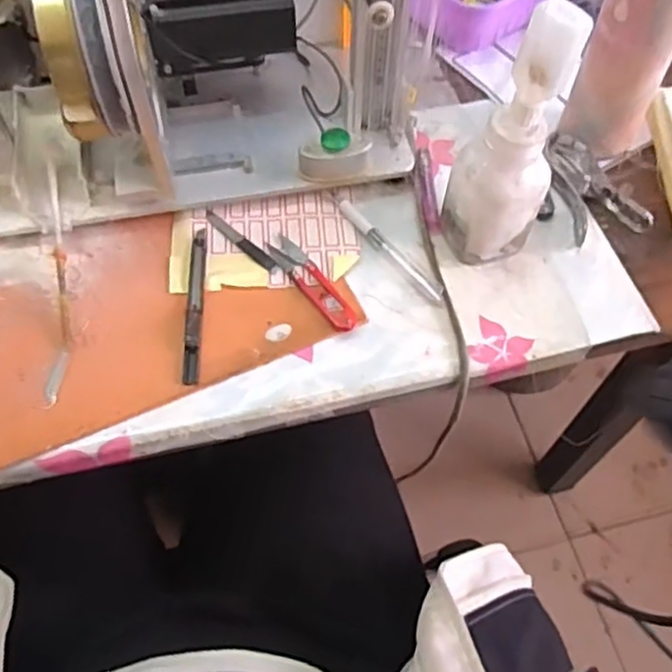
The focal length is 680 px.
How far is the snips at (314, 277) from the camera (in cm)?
52.5
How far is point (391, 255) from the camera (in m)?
0.54
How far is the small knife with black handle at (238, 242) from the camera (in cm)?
55.3
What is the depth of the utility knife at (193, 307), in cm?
51.9
